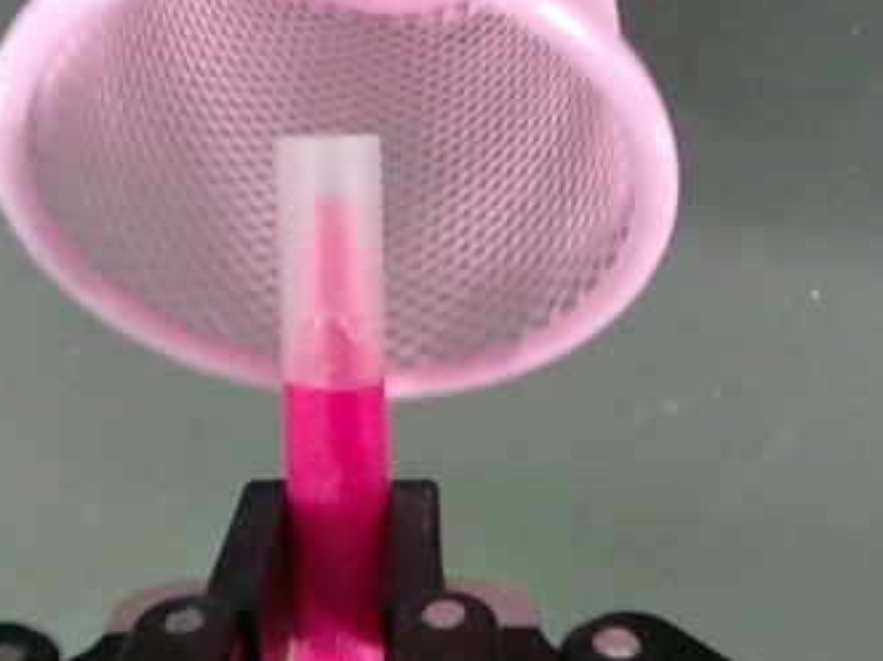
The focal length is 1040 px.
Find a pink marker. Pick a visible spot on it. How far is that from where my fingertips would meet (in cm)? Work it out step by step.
Where the fingertips would meet: at (343, 586), depth ≈ 16.4 cm
Pink marker: at (326, 171), depth ≈ 14.3 cm
Ahead = object depth − fingertip depth = 14.3 − 16.4 = -2.1 cm
Right of the fingertips ≈ -0.1 cm
Down from the fingertips ≈ -6.5 cm
Straight-line distance = √(ahead² + right² + down²) = √((-2.1)² + (-0.1)² + (-6.5)²) = 6.8 cm
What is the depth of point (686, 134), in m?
0.254
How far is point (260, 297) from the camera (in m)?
0.174
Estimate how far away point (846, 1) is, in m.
0.222
